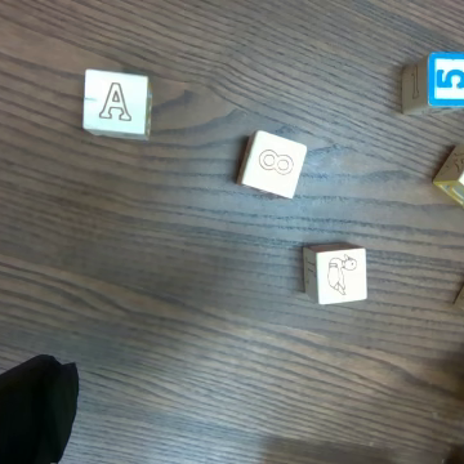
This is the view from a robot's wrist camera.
Using the gripper's own axes, the move from the fingertips to the white-faced cube seen at <116, 92> is 7.6cm to the left, 4.4cm up and 14.7cm forward.
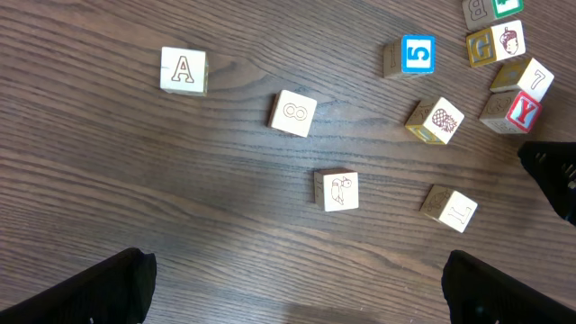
Using the gripper's own axes, the move from the fingertips to the white-faced cube seen at <184, 62> is 7.4cm to the left, 4.5cm up and 14.8cm forward.
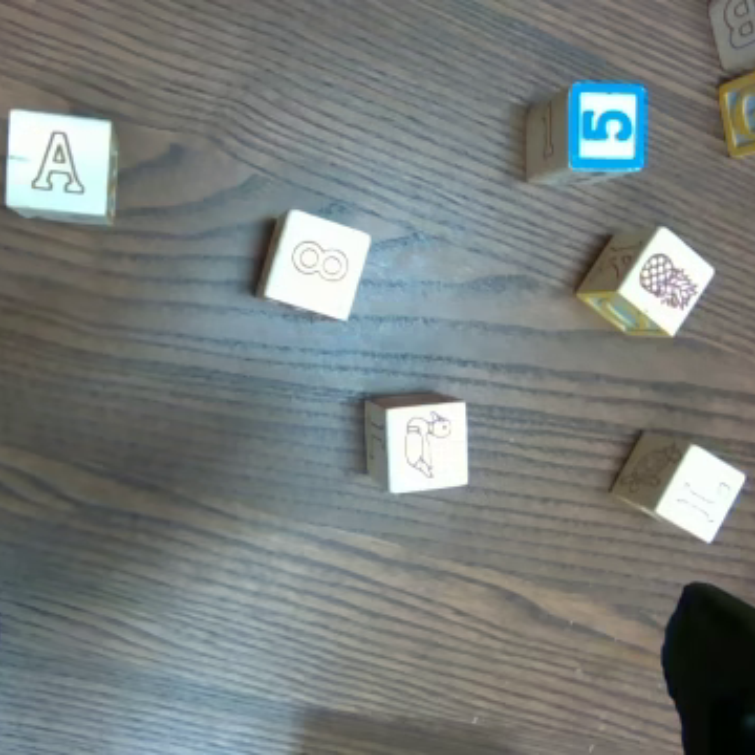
Using the gripper's own axes, the move from the fingertips to the white-faced cube seen at <63, 145> is 7.4cm to the left, 4.5cm up and 14.8cm forward.
